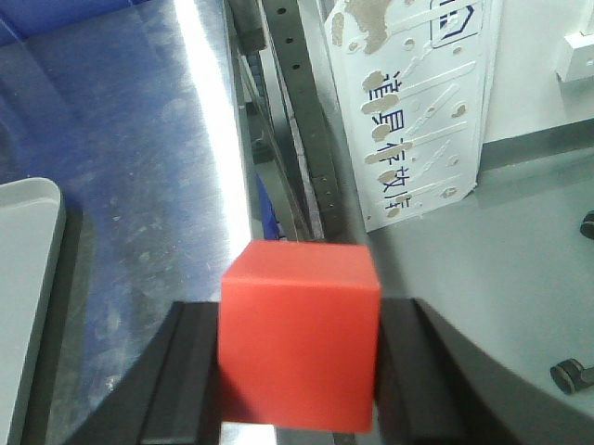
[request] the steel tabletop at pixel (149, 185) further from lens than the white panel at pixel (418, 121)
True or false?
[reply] false
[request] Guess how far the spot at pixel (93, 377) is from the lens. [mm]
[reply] 265 millimeters
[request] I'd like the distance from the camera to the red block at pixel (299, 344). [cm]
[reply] 9.3 centimeters
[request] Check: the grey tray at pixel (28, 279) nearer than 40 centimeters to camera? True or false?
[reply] true
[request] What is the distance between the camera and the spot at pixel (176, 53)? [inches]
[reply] 17.1 inches
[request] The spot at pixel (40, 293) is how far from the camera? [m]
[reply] 0.283 meters
